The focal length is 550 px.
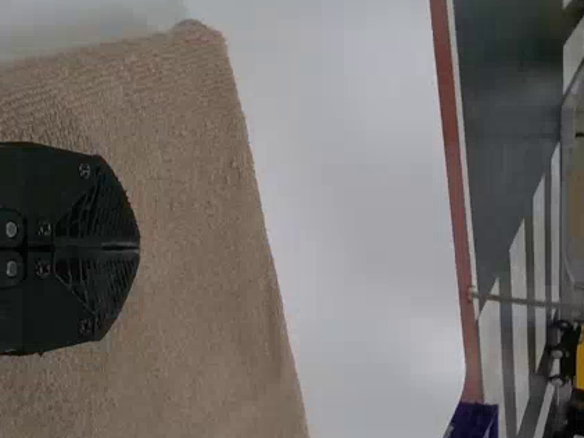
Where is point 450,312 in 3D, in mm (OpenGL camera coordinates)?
(190, -113, -641)

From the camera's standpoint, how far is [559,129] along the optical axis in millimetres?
6084

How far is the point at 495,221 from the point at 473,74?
3.984 ft

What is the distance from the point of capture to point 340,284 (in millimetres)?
423

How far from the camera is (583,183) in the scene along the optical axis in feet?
24.92

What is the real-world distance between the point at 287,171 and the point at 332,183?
0.187 ft

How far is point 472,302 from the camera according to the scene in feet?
11.93

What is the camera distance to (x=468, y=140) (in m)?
3.31

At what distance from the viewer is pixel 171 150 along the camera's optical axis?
234 mm

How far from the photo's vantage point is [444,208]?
0.60m

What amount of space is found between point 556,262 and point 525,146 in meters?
2.49

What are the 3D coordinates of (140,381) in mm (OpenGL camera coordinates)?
(-66, -71, -237)

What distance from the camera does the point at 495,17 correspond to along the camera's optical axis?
143.50 inches

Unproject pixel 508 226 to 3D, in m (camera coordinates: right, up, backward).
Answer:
(1.771, -0.062, -4.371)

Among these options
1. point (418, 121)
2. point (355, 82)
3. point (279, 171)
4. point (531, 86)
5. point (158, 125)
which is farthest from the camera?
point (531, 86)

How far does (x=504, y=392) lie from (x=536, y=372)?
1560 millimetres

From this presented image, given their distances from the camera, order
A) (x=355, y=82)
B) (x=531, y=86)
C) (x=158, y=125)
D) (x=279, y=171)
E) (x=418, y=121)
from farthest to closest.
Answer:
(x=531, y=86) → (x=418, y=121) → (x=355, y=82) → (x=279, y=171) → (x=158, y=125)

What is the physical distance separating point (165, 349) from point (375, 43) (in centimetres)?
30.7

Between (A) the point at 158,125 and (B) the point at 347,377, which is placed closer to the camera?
(A) the point at 158,125

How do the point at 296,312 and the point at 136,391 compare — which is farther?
the point at 296,312

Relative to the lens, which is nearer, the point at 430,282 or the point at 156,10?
the point at 156,10

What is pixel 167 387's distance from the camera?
249mm

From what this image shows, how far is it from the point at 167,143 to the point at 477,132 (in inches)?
139.24
